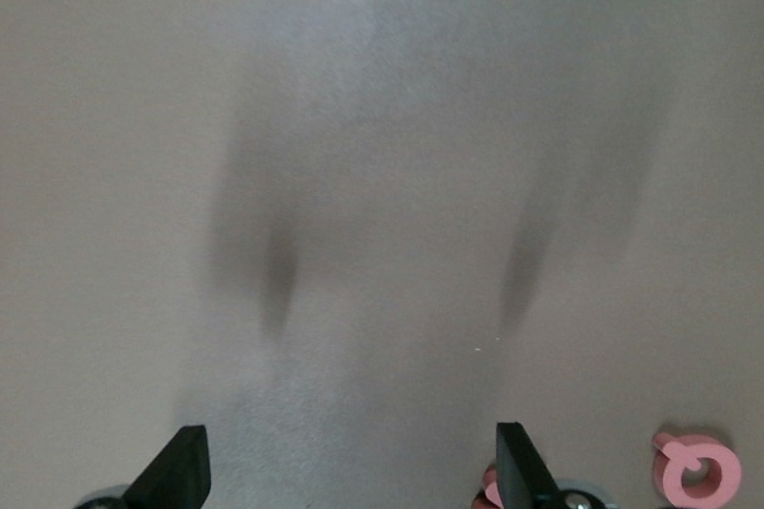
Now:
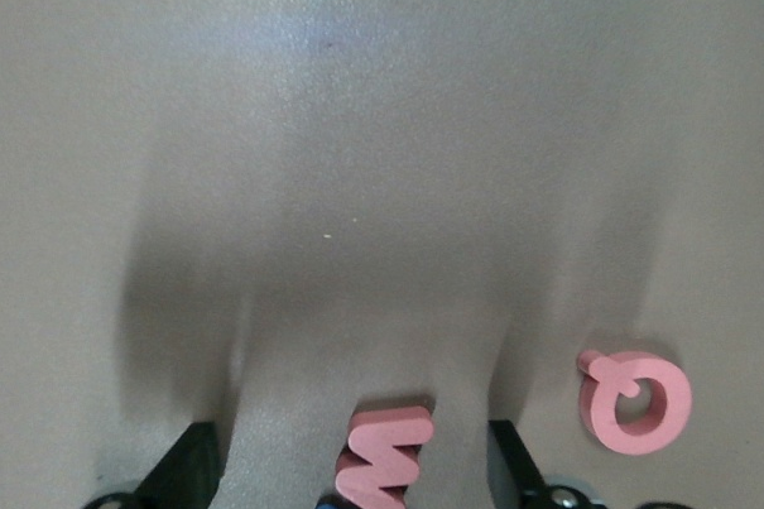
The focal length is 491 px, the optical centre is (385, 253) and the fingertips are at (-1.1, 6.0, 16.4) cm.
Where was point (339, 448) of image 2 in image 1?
[474, 494]
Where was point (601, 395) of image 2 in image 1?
[671, 468]
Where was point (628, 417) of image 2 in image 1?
[690, 483]
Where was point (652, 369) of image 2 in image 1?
[711, 451]
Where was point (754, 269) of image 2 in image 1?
out of view
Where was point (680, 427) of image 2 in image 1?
[731, 494]
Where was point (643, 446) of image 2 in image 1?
[702, 506]
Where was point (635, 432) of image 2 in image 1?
[696, 496]
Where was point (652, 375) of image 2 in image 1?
[711, 456]
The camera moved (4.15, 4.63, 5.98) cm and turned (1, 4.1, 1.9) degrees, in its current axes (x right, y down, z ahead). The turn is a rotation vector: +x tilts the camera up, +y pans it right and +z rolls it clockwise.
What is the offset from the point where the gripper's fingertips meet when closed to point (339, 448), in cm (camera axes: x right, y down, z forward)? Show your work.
Match in image 1: (474, 494)
Lens distortion: small
Without the rotation = (474, 494) rotated by (-1, -4.1, -1.9) degrees = (447, 500)
Parallax in x = 447 − 339 = 108 px
Pixels from centre = 447 − 385 = 62 px
Depth = (focal length × move right − pixels from centre × move ahead) / parallax = (491 × 4.15 − 62 × 5.98) / 108 = (2037.65 − 370.76) / 108 = 1666.89 / 108 = 15.4 cm
Right of the camera = (x − centre x) × depth / focal length = (339 − 385) × 15.4 / 491 = -1.4 cm
Down from the camera = (y − centre y) × depth / focal length = (448 − 253) × 15.4 / 491 = 6.1 cm
Offset = (right, down, depth) − fingertips = (-1.4, 6.1, 15.4) − (-1.1, 6.0, 16.4) = (-0.3, 0.1, -1.0) cm
Between the fingers? yes
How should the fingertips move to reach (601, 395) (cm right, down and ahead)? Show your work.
Match in image 1: (671, 468)
Lens distortion: small
Without the rotation = (671, 468) rotated by (-1, -4.1, -1.9) degrees = (634, 461)
Parallax in y = 461 − 395 = 66 px
Pixels from centre = 461 − 253 = 208 px
Depth = (focal length × move down − pixels from centre × move ahead) / parallax = (491 × 4.63 − 208 × 5.98) / 66 = (2273.33 − 1243.84) / 66 = 1029.49 / 66 = 15.6 cm
Right of the camera = (x − centre x) × depth / focal length = (601 − 385) × 15.6 / 491 = 6.9 cm
Down from the camera = (y − centre y) × depth / focal length = (395 − 253) × 15.6 / 491 = 4.5 cm
Offset = (right, down, depth) − fingertips = (6.9, 4.5, 15.6) − (-1.1, 6.0, 16.4) = (8.0, -1.5, -0.8) cm
Between the fingers? no
